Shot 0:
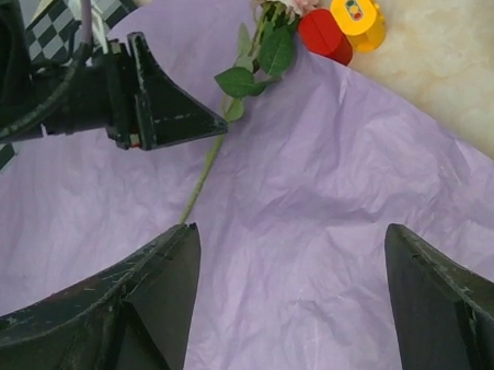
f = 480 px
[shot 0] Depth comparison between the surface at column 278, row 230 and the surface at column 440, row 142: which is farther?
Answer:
the surface at column 278, row 230
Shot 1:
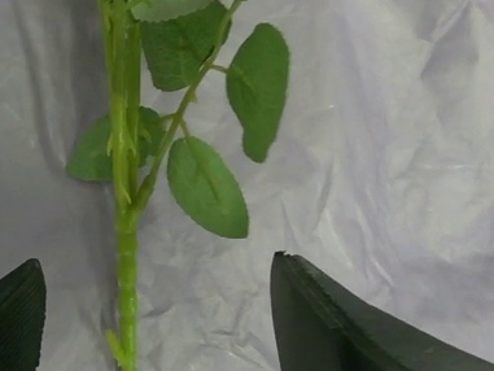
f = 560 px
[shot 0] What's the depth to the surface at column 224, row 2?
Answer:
Its depth is about 60.0 cm.
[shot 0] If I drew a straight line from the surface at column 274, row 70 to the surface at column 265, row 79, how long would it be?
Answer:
About 1.5 cm apart.
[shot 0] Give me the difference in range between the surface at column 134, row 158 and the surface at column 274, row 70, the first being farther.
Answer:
Approximately 9.0 cm.
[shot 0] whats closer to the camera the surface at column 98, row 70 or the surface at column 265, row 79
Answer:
Closer: the surface at column 98, row 70
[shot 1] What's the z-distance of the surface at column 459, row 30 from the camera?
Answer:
21.1 cm or so.
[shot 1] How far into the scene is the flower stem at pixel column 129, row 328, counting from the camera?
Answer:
Close to 16.9 cm.
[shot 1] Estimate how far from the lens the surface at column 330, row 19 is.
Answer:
19.7 cm.
